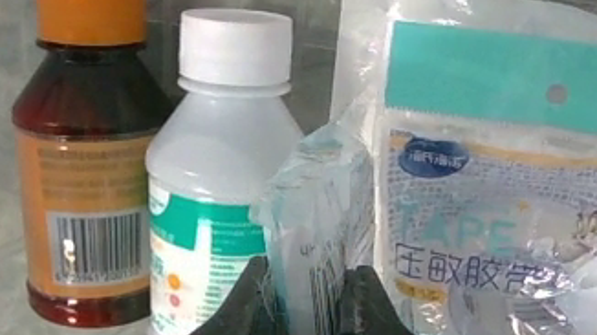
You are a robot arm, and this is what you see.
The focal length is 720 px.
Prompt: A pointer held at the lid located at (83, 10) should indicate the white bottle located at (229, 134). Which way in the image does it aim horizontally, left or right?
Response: right

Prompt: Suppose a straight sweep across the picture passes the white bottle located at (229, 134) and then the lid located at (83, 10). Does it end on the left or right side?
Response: left

